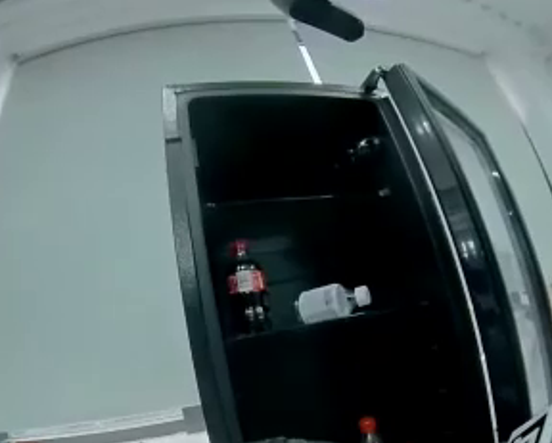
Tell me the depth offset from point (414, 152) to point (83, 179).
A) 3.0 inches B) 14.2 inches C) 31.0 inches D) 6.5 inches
C
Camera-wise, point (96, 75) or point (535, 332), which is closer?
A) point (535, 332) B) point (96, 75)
A
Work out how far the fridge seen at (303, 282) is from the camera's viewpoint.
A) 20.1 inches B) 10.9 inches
A
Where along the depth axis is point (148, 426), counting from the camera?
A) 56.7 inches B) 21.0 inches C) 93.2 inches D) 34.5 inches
D
